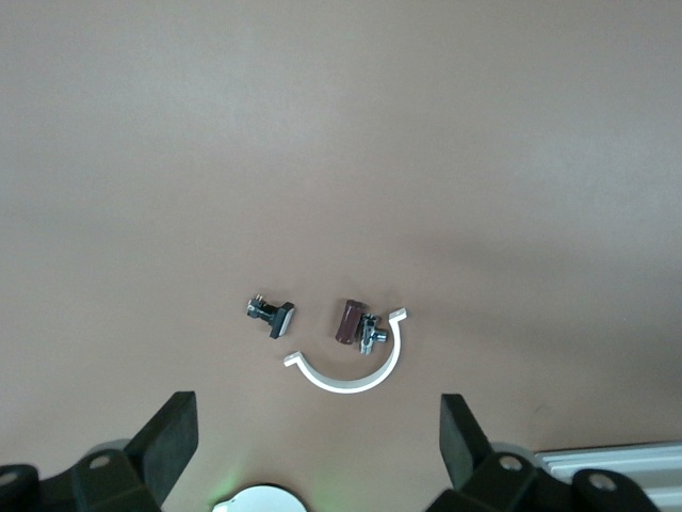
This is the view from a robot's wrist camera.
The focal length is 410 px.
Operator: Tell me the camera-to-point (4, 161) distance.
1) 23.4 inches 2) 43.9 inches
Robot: 1) 23.4 inches
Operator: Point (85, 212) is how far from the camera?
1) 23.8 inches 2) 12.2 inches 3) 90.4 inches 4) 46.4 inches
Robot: 1) 23.8 inches
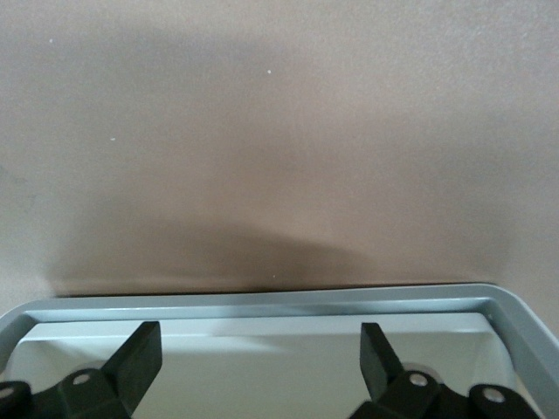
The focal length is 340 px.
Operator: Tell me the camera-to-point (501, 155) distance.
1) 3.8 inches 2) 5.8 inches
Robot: 2) 5.8 inches
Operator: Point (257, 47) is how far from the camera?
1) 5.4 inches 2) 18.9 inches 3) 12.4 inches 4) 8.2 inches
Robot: 1) 5.4 inches
